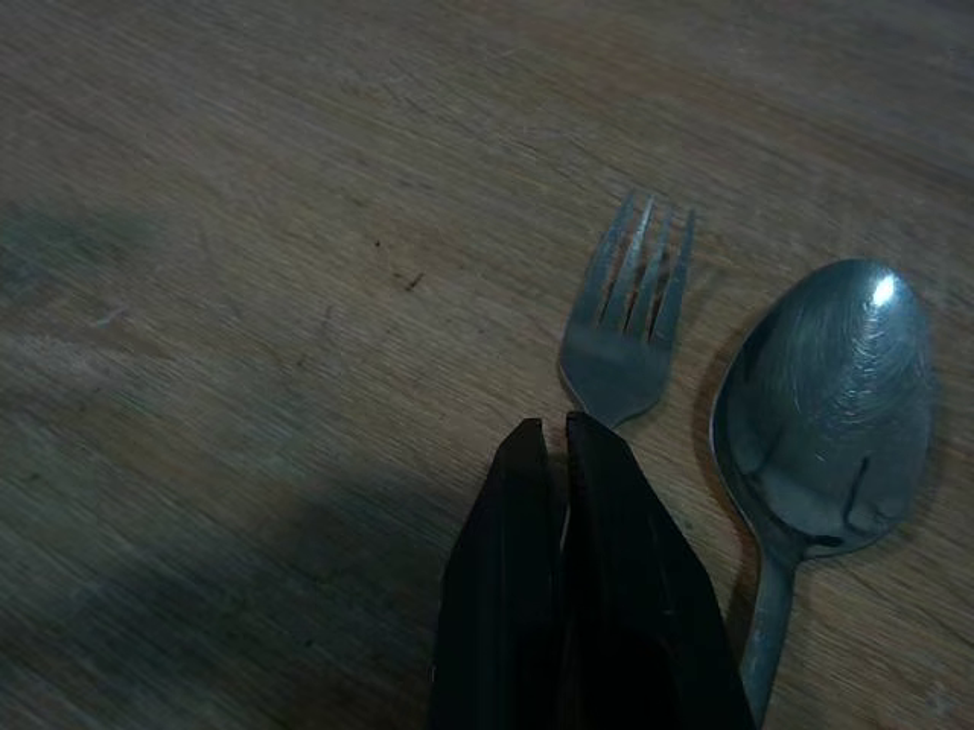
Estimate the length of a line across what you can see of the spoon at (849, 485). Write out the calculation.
Physical size ~ 3.2 cm
Opposite edges: (733, 500), (921, 477)
Size in the image = sqrt((921 - 733)**2 + (500 - 477)**2) = 189 px
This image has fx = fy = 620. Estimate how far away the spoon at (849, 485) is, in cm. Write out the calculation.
Depth = focal length * physical size / size in the image = 620 * 3.2 / 189 = 10.5 cm
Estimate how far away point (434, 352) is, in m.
0.120
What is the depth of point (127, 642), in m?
0.088
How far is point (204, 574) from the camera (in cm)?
9.4
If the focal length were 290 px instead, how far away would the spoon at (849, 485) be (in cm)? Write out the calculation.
Depth = focal length * physical size / size in the image = 290 * 3.2 / 189 = 4.9 cm
